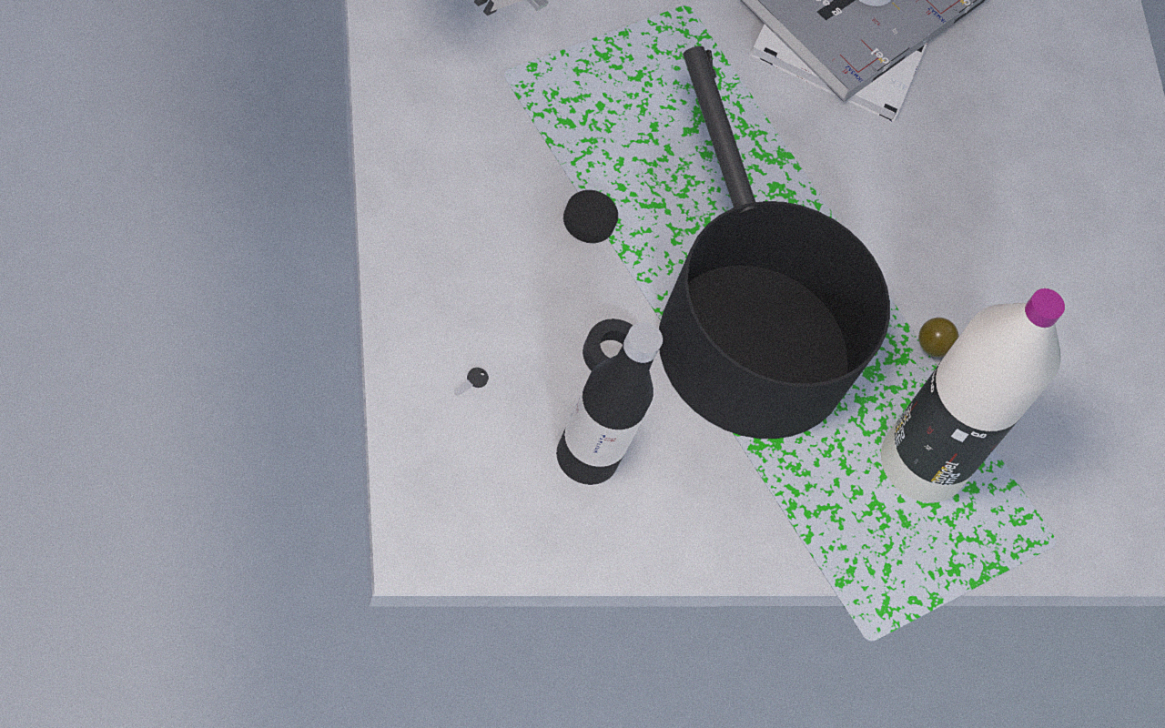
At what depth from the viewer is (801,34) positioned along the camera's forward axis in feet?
7.74

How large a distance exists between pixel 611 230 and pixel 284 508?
95.1 cm

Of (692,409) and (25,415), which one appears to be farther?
(25,415)

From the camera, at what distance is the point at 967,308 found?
2.28 meters

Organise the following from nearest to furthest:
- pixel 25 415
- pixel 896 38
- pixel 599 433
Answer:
pixel 599 433 → pixel 896 38 → pixel 25 415

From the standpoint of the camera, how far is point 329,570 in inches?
117.08

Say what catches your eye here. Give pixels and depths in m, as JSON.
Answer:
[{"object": "ball", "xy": [937, 337], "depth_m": 2.213}, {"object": "cap", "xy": [591, 216], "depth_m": 2.218}]

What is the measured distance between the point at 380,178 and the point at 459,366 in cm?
21.6

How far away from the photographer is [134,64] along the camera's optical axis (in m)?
3.28

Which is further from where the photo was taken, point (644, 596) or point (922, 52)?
point (922, 52)

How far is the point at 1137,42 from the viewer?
2503 millimetres

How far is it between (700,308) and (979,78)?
46.0 cm

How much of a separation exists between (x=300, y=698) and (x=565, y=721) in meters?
0.35

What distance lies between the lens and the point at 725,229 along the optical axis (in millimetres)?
2165

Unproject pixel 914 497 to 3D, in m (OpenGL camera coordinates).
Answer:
(0.318, -0.128, -2.158)

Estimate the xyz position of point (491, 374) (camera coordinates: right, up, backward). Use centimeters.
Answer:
(-8.6, -1.0, -212.9)

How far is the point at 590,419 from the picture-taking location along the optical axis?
200.1 centimetres

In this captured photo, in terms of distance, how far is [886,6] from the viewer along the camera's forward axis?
240.0 cm
